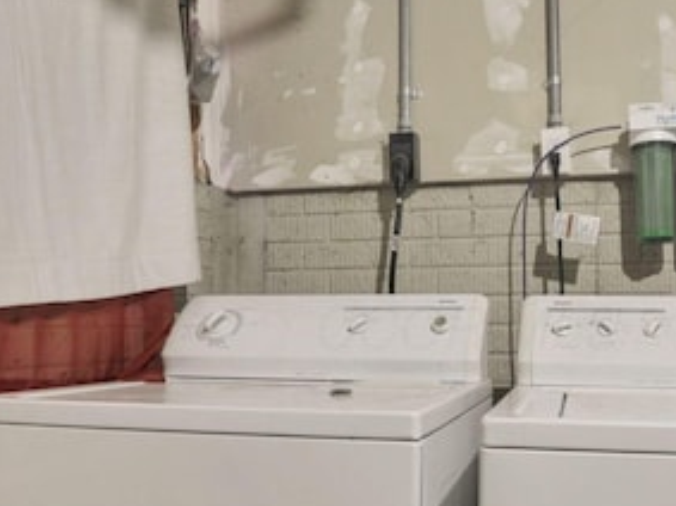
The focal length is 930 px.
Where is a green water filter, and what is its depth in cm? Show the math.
Position in the image: (655, 184)
Edges: (655, 132), (655, 242)
Apparent size = 242 - 132 = 110 px
Actual size ≈ 22.7 cm
Depth = focal length · actual size / apparent size = 930 · 22.7 / 110 = 191.9 cm
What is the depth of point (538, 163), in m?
2.042
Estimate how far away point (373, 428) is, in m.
1.240
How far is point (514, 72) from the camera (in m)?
2.087
